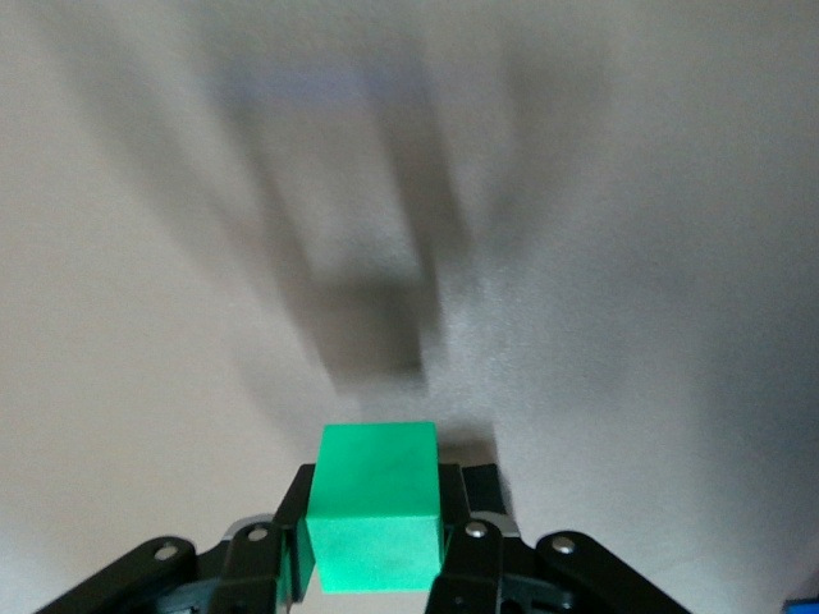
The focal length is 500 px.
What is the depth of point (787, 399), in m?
0.198
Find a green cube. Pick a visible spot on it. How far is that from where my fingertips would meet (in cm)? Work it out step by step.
Where the fingertips would meet: pixel (380, 489), depth ≈ 16.4 cm
Green cube: pixel (374, 512), depth ≈ 12.7 cm
Forward = object depth − fingertip depth = 12.7 − 16.4 = -3.7 cm
Right of the fingertips ≈ 0.1 cm
Down from the fingertips ≈ -0.7 cm
Distance = √(forward² + right² + down²) = √((-3.7)² + 0.1² + (-0.7)²) = 3.8 cm
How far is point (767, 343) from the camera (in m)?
0.182
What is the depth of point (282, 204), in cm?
15.1
